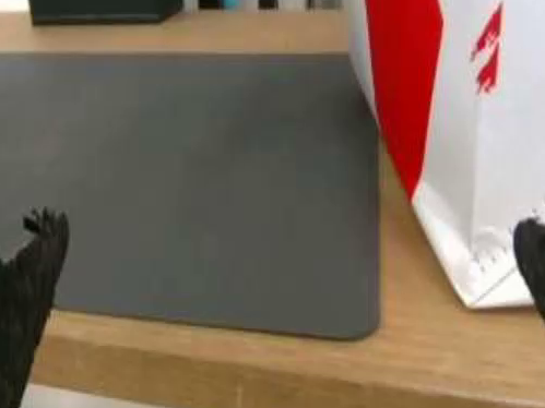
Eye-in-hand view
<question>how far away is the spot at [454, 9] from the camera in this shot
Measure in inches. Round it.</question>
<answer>7 in</answer>
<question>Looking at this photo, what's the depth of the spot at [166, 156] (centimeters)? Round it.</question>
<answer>34 cm</answer>
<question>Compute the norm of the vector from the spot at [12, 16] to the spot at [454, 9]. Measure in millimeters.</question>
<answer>847 mm</answer>
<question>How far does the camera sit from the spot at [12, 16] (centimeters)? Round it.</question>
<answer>86 cm</answer>
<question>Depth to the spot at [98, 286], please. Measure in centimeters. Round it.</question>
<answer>22 cm</answer>
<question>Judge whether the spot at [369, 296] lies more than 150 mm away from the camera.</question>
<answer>Yes</answer>
